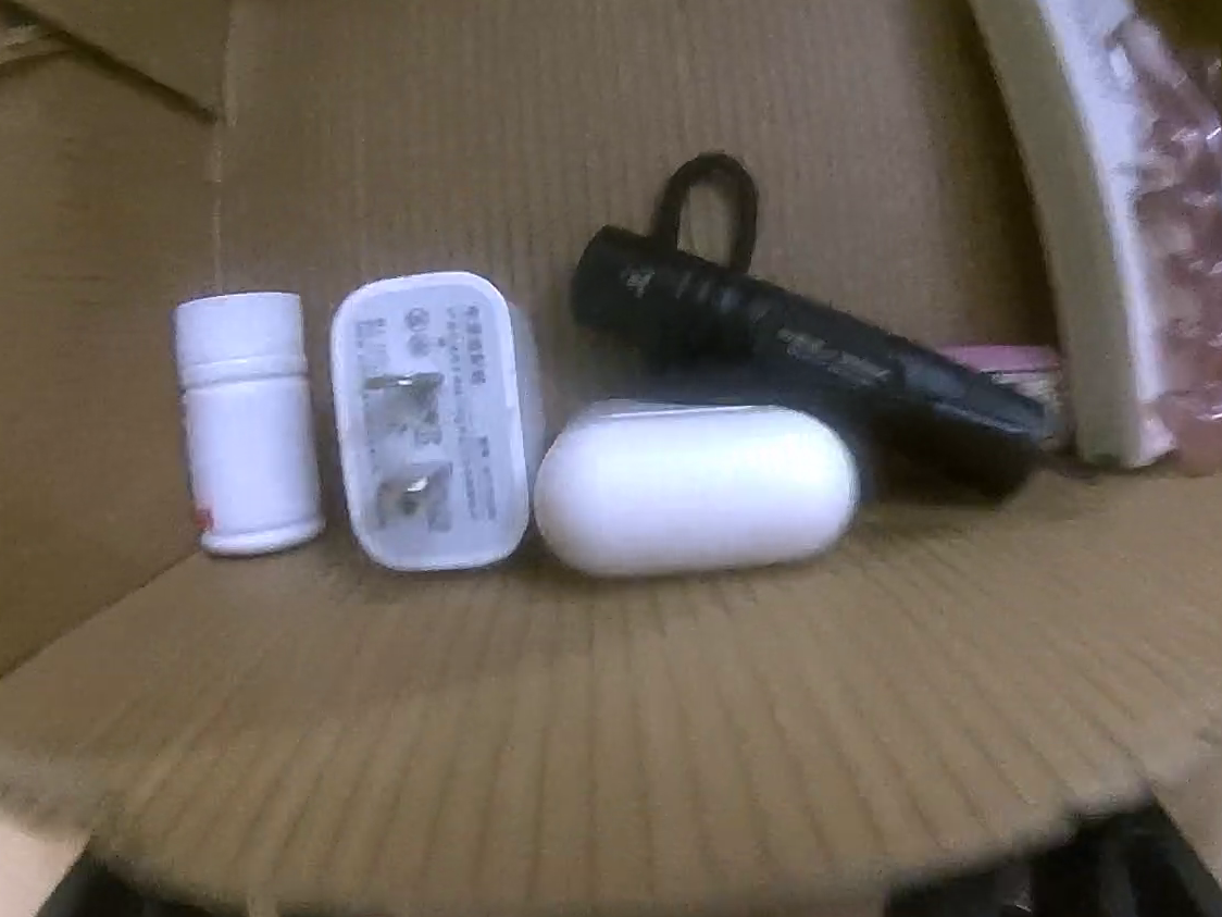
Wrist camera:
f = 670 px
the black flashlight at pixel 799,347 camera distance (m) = 0.100
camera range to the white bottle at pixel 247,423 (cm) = 9.8
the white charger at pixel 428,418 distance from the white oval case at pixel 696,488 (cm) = 3.5
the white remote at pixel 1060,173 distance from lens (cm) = 10.7
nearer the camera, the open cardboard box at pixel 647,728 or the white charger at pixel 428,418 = open cardboard box
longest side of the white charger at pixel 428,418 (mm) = 39
